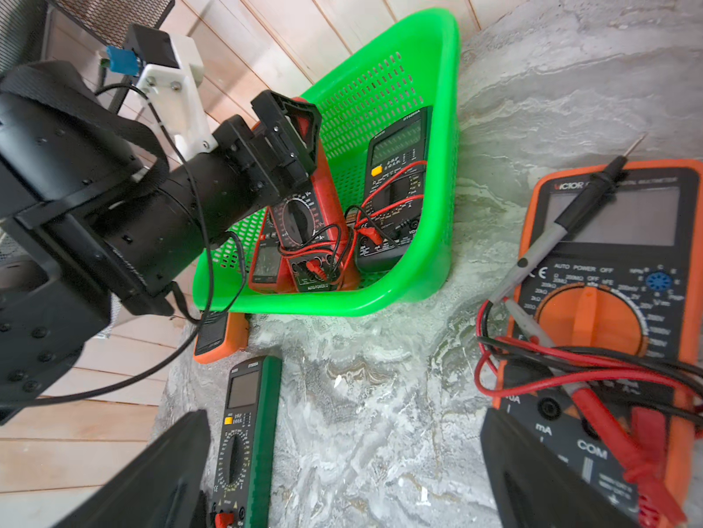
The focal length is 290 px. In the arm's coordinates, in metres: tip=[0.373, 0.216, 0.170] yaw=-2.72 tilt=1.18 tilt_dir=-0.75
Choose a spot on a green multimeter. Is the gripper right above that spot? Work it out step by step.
Green multimeter: pixel (244, 434)
Going straight down, the gripper lands at: (513, 445)
Error right in the picture ≈ -0.282 m
Error up in the picture ≈ 0.014 m
Picture right, in the arm's axes = (cos(yaw), sin(yaw)) = (cos(-2.72), sin(-2.72)) = (-0.912, -0.409)
Picture up, in the arm's axes = (-sin(yaw), cos(yaw)) = (0.409, -0.912)
Move = error right × picture right + error up × picture up = -0.282 × (-0.912, -0.409) + 0.014 × (0.409, -0.912) = (0.263, 0.103) m
Target = tip + move = (0.373, 0.216) + (0.263, 0.103) = (0.636, 0.319) m
Length of the move = √(0.263² + 0.103²) = 0.282 m
Lined up (within 0.02 m)? 0.282 ≥ 0.02, so no
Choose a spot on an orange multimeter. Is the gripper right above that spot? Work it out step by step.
Orange multimeter: pixel (605, 282)
Going straight down, the gripper lands at: (513, 445)
Error right in the picture ≈ 0.078 m
Error up in the picture ≈ 0.068 m
Picture right, in the arm's axes = (cos(yaw), sin(yaw)) = (cos(-2.72), sin(-2.72)) = (-0.912, -0.409)
Picture up, in the arm's axes = (-sin(yaw), cos(yaw)) = (0.409, -0.912)
Move = error right × picture right + error up × picture up = 0.078 × (-0.912, -0.409) + 0.068 × (0.409, -0.912) = (-0.043, -0.094) m
Target = tip + move = (0.373, 0.216) + (-0.043, -0.094) = (0.330, 0.122) m
Length of the move = √((-0.043)² + (-0.094)²) = 0.103 m
Lined up (within 0.02 m)? 0.103 ≥ 0.02, so no
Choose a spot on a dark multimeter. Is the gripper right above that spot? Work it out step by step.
Dark multimeter: pixel (395, 150)
Going straight down, the gripper lands at: (513, 445)
Error right in the picture ≈ -0.035 m
Error up in the picture ≈ 0.252 m
Picture right, in the arm's axes = (cos(yaw), sin(yaw)) = (cos(-2.72), sin(-2.72)) = (-0.912, -0.409)
Picture up, in the arm's axes = (-sin(yaw), cos(yaw)) = (0.409, -0.912)
Move = error right × picture right + error up × picture up = -0.035 × (-0.912, -0.409) + 0.252 × (0.409, -0.912) = (0.135, -0.216) m
Target = tip + move = (0.373, 0.216) + (0.135, -0.216) = (0.508, 0.000) m
Length of the move = √(0.135² + (-0.216)²) = 0.255 m
Lined up (within 0.02 m)? 0.255 ≥ 0.02, so no
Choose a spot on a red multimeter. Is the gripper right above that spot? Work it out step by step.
Red multimeter: pixel (304, 219)
Going straight down, the gripper lands at: (513, 445)
Error right in the picture ≈ -0.122 m
Error up in the picture ≈ 0.186 m
Picture right, in the arm's axes = (cos(yaw), sin(yaw)) = (cos(-2.72), sin(-2.72)) = (-0.912, -0.409)
Picture up, in the arm's axes = (-sin(yaw), cos(yaw)) = (0.409, -0.912)
Move = error right × picture right + error up × picture up = -0.122 × (-0.912, -0.409) + 0.186 × (0.409, -0.912) = (0.187, -0.120) m
Target = tip + move = (0.373, 0.216) + (0.187, -0.120) = (0.560, 0.096) m
Length of the move = √(0.187² + (-0.120)²) = 0.222 m
Lined up (within 0.02 m)? 0.222 ≥ 0.02, so no
